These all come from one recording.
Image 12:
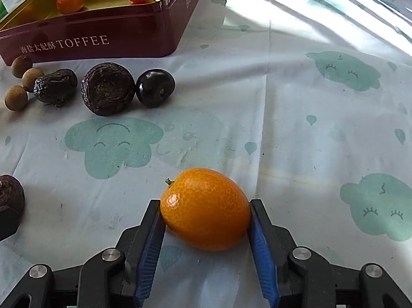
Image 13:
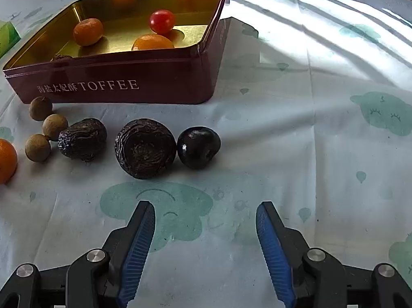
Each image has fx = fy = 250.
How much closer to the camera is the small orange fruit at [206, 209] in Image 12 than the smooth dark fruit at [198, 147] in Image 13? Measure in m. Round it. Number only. 0.05
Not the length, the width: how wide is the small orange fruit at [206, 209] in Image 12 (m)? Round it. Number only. 0.04
